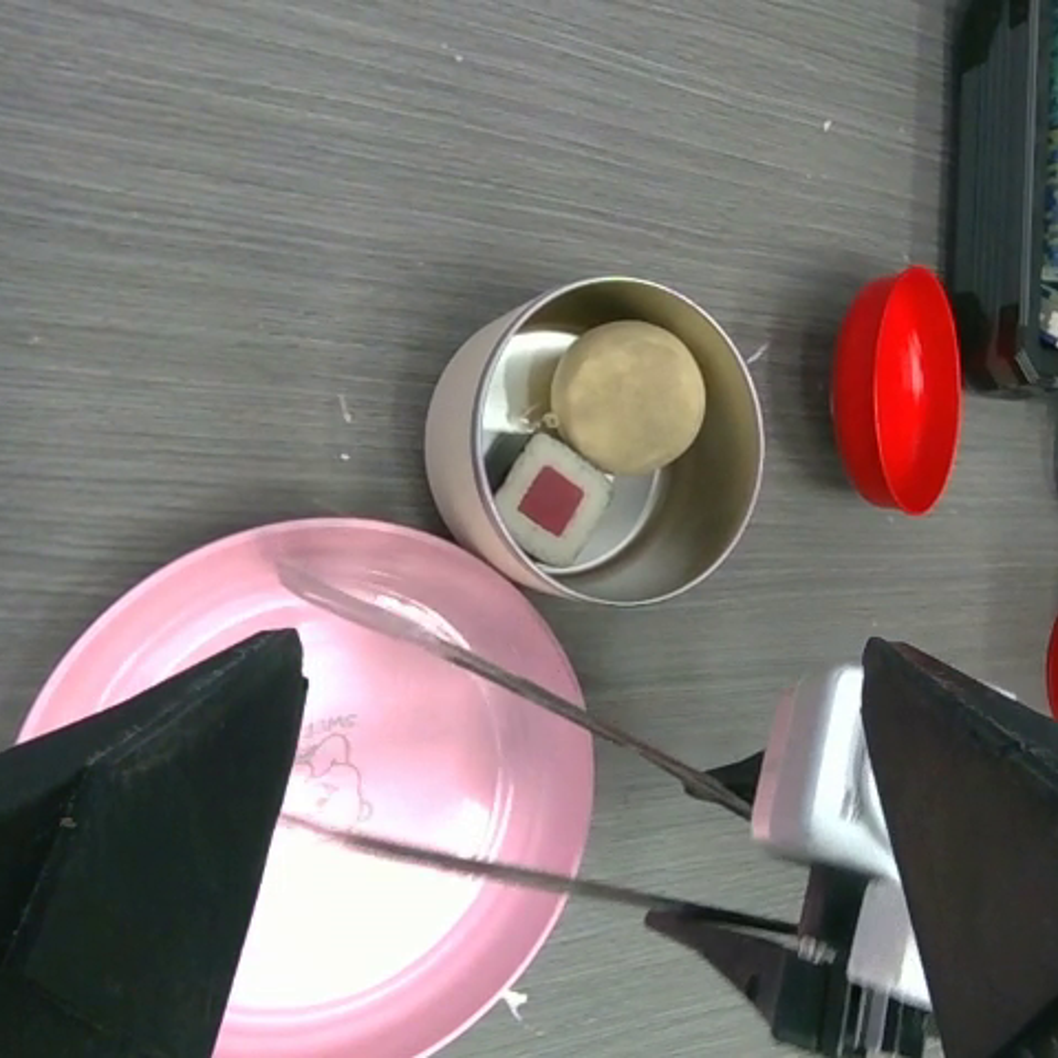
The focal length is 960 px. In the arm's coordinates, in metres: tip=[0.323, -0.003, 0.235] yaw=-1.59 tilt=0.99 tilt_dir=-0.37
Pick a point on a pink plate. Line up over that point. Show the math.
Pink plate: at (391, 946)
Spot straight below the gripper: (310, 600)
Gap right in the image ~ 0.034 m
Gap up in the image ~ -0.130 m
Image right, in the arm's axes = (cos(yaw), sin(yaw)) = (cos(-1.59), sin(-1.59)) = (-0.019, -1.000)
Image up, in the arm's axes = (-sin(yaw), cos(yaw)) = (1.000, -0.019)
Move = gap right * image right + gap up * image up = 0.034 * (-0.019, -1.000) + (-0.130) * (1.000, -0.019) = (-0.131, -0.032) m
New position = tip + move = (0.323, -0.003) + (-0.131, -0.032) = (0.192, -0.035) m
Distance to move = sqrt((-0.131)**2 + (-0.032)**2) = 0.135 m
Lined up before moving (within 0.02 m)? 0.135 >= 0.02, so no
